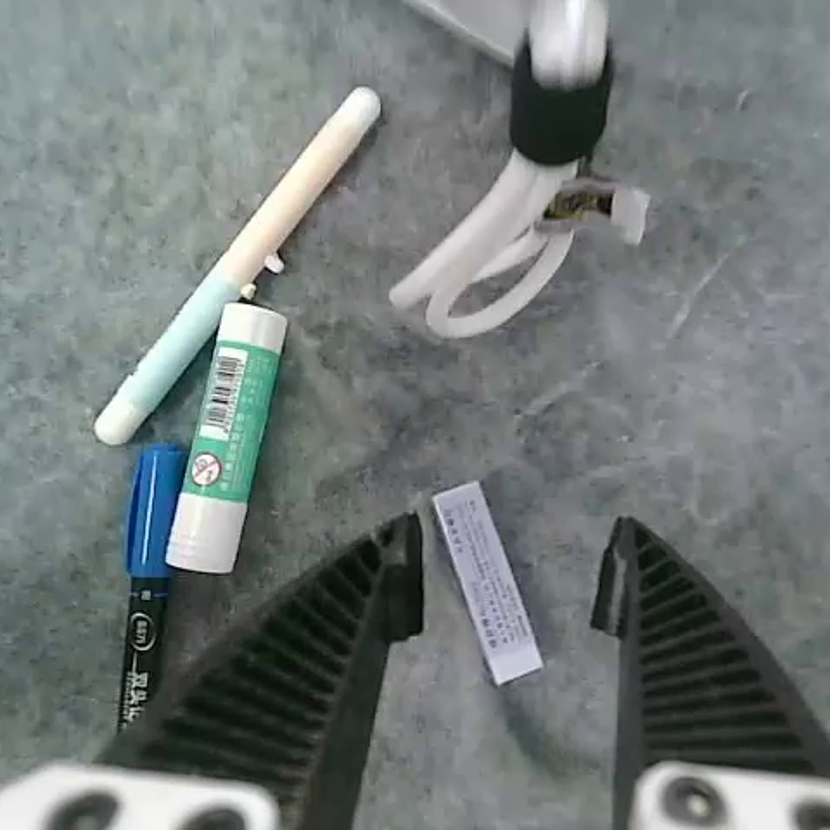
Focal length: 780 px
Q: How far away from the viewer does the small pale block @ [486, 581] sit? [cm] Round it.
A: 25 cm.
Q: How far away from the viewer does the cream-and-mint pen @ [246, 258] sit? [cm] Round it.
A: 26 cm.
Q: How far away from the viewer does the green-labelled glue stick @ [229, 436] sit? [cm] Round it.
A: 24 cm.
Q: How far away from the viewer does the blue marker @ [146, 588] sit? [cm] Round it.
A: 24 cm.
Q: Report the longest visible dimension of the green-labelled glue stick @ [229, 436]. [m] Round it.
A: close to 0.08 m
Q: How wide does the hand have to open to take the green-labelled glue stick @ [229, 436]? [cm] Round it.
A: 2 cm or so.
